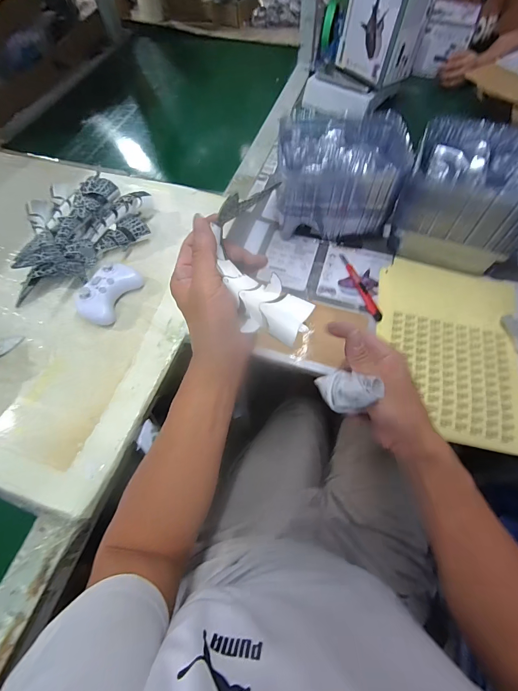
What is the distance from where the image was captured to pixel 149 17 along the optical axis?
3.475 ft

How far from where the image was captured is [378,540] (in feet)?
1.620

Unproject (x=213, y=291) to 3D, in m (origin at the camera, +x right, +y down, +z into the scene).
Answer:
(-0.041, -0.049, 0.291)

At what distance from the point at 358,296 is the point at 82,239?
1.625ft

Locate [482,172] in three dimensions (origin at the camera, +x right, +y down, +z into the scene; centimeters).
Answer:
(34.0, -26.2, 48.9)

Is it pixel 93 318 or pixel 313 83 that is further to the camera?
pixel 313 83

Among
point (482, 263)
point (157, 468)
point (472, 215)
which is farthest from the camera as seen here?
point (482, 263)

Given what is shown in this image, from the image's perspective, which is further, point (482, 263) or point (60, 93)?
point (60, 93)

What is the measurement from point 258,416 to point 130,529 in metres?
0.667

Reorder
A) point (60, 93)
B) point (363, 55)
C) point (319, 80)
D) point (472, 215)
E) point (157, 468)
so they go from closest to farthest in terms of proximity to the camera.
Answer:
point (157, 468) < point (472, 215) < point (363, 55) < point (319, 80) < point (60, 93)

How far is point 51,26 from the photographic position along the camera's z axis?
91.1cm

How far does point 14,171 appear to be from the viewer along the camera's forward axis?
0.710 meters

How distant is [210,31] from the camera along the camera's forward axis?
1098 mm

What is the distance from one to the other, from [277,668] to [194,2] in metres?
1.588

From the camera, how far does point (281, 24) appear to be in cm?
110.0

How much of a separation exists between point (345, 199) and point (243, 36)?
3.239 ft

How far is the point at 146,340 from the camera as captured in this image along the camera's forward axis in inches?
20.01

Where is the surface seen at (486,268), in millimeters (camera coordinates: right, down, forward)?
(393, -132, 556)

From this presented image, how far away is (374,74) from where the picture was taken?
2.391ft

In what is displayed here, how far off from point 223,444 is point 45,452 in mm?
260

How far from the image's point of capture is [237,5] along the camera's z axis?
1050 mm

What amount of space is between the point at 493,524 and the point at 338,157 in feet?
1.715

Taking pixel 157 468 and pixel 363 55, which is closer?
pixel 157 468
